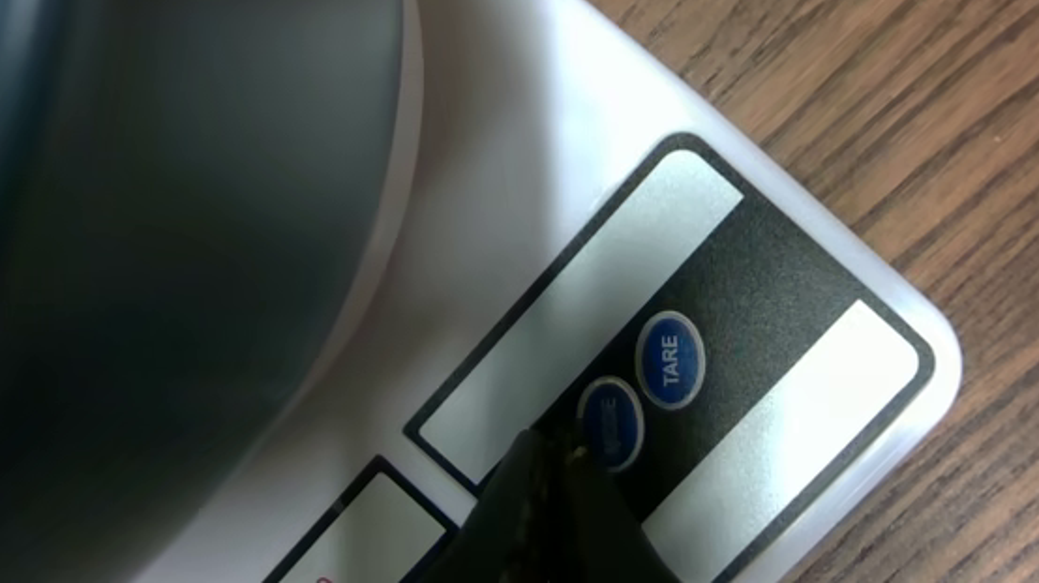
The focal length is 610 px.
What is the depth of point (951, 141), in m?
0.108
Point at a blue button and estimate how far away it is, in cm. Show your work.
Position in the image: (668, 358)
Edges: (670, 312), (670, 409)
Span in pixels = 409 − 312 = 97 px
True span ≈ 1.6 cm
Depth = focal length × true span ÷ span in pixels = 610 × 1.6 ÷ 97 = 10.1 cm
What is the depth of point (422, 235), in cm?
10.0
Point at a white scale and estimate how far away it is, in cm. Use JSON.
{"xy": [556, 107], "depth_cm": 9.8}
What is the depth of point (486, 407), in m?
0.100
